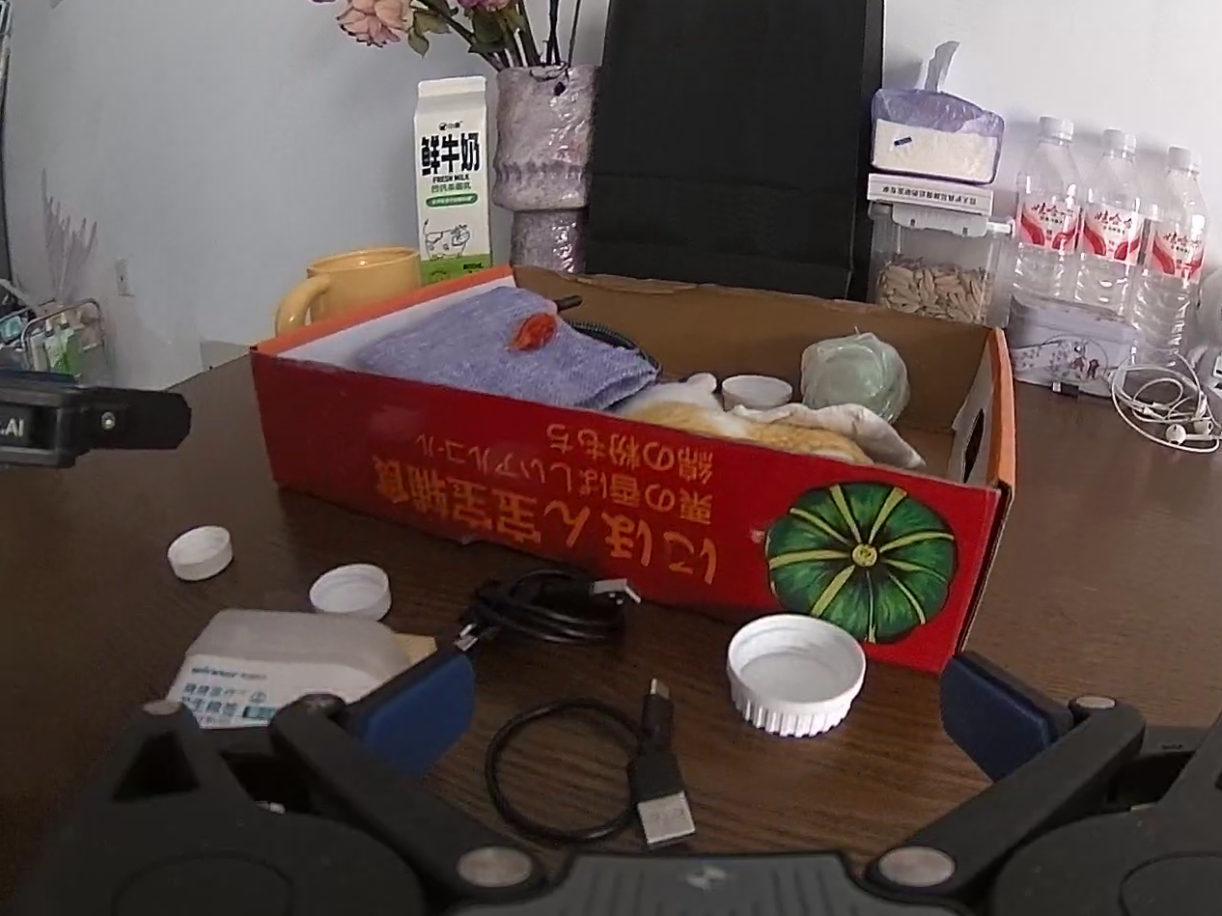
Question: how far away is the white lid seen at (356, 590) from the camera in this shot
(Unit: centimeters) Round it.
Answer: around 24 centimeters

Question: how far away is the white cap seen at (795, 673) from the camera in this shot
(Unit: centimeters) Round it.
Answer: around 21 centimeters

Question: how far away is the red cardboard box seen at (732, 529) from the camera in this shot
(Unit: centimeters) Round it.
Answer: around 23 centimeters

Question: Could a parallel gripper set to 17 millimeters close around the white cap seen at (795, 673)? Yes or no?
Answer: no

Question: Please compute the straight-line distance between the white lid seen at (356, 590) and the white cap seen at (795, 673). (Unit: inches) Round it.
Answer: around 6 inches

